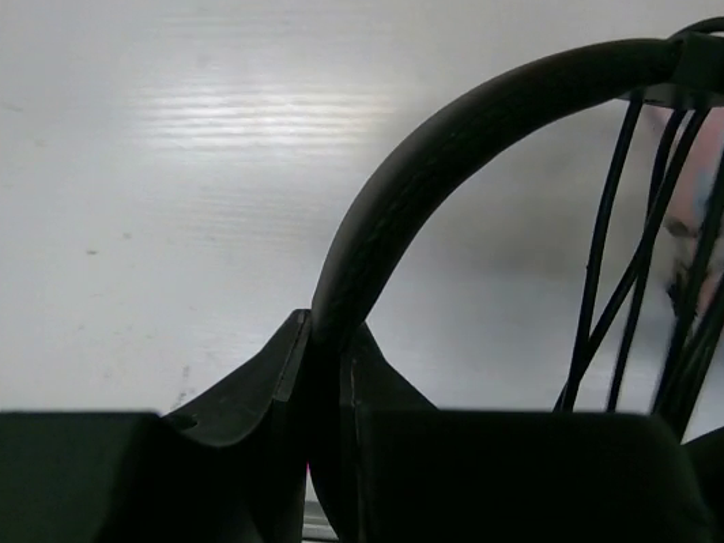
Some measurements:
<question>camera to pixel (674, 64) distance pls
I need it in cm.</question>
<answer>11.2 centimetres</answer>
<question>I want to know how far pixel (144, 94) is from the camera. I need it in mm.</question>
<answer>292 millimetres</answer>
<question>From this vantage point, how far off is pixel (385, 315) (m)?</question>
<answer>0.312 metres</answer>
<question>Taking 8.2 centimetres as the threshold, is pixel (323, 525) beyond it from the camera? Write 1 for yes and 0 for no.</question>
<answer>0</answer>
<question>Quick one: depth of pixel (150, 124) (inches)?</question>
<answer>11.6 inches</answer>
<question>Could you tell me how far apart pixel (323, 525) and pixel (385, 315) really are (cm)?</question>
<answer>25.1 centimetres</answer>
